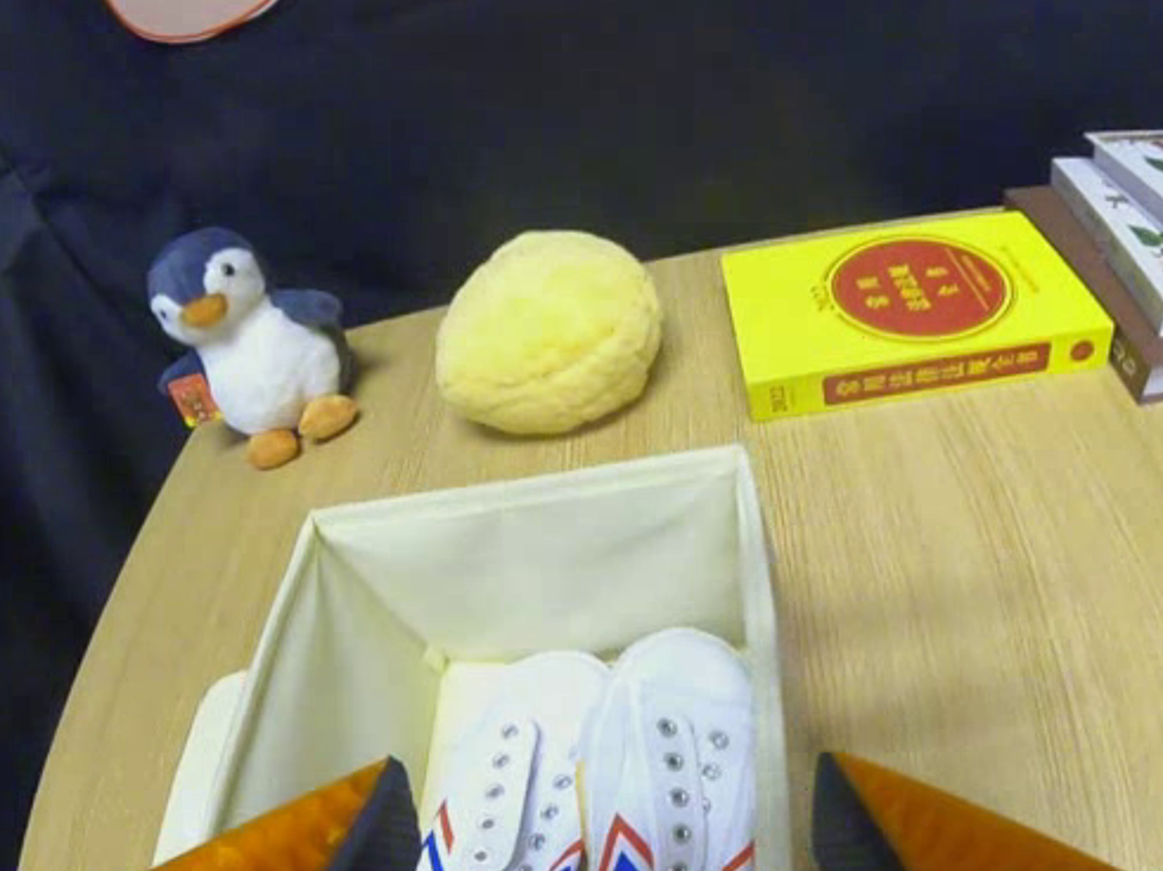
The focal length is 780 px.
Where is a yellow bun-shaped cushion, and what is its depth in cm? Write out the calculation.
Pixel: (550, 330)
Endpoints: (437, 333), (664, 333)
Apparent size = 664 - 437 = 227 px
Real size: about 15.9 cm
Distance from the camera = focal length * real size / apparent size = 780 * 15.9 / 227 = 54.6 cm
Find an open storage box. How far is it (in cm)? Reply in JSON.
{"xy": [486, 550], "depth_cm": 34.1}
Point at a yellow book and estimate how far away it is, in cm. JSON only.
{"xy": [913, 313], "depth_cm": 51.3}
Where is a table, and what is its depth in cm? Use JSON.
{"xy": [1149, 621], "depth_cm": 33.7}
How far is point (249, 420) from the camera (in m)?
0.633
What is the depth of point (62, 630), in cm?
87.1
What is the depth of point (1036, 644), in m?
0.352
